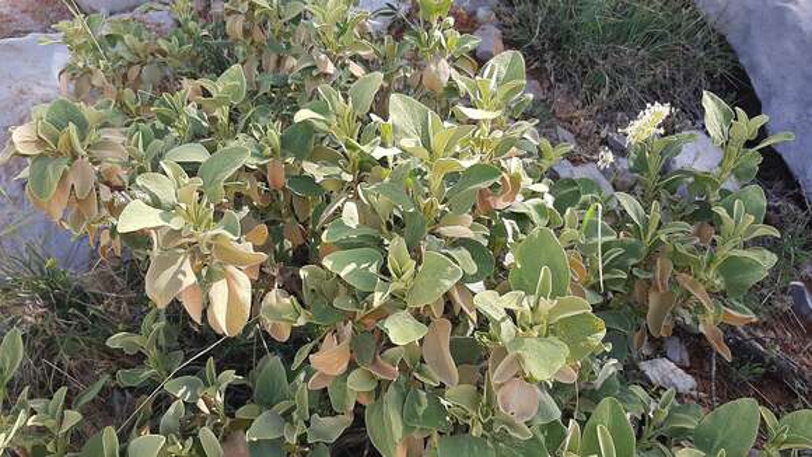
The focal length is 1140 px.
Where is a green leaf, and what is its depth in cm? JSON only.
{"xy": [539, 258], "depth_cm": 88.8}
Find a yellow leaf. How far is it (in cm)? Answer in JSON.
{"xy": [440, 352], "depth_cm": 90.9}
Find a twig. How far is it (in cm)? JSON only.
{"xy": [167, 380], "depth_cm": 104.1}
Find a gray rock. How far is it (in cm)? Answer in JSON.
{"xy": [702, 157], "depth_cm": 145.8}
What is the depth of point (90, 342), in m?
1.186
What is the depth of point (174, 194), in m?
0.893
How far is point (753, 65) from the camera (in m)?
1.532
